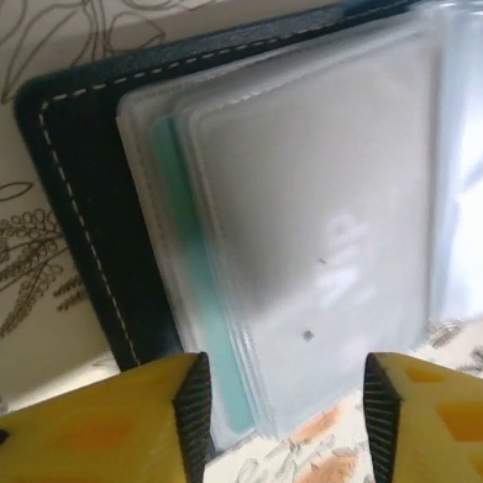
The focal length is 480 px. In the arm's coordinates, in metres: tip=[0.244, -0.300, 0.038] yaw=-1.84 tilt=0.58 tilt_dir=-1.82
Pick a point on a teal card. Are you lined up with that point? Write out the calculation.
Teal card: at (204, 308)
Going straight down, the gripper lands at: (255, 338)
Error right in the picture ≈ -0.011 m
Error up in the picture ≈ 0.013 m
Picture right, in the arm's axes = (cos(yaw), sin(yaw)) = (cos(-1.84), sin(-1.84)) = (-0.266, -0.964)
Picture up, in the arm's axes = (-sin(yaw), cos(yaw)) = (0.964, -0.266)
Move = error right × picture right + error up × picture up = -0.011 × (-0.266, -0.964) + 0.013 × (0.964, -0.266) = (0.015, 0.007) m
New position = tip + move = (0.244, -0.300) + (0.015, 0.007) = (0.259, -0.293) m
Length of the move = √(0.015² + 0.007²) = 0.017 m
Lined up (within 0.02 m)? 0.017 < 0.02, so yes
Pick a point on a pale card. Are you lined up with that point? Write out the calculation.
Pale card: at (311, 247)
Going straight down, the gripper lands at: (255, 338)
Error right in the picture ≈ 0.014 m
Error up in the picture ≈ 0.018 m
Picture right, in the arm's axes = (cos(yaw), sin(yaw)) = (cos(-1.84), sin(-1.84)) = (-0.266, -0.964)
Picture up, in the arm's axes = (-sin(yaw), cos(yaw)) = (0.964, -0.266)
Move = error right × picture right + error up × picture up = 0.014 × (-0.266, -0.964) + 0.018 × (0.964, -0.266) = (0.014, -0.018) m
New position = tip + move = (0.244, -0.300) + (0.014, -0.018) = (0.258, -0.318) m
Length of the move = √(0.014² + (-0.018)²) = 0.023 m
Lined up (within 0.02 m)? 0.023 ≥ 0.02, so no
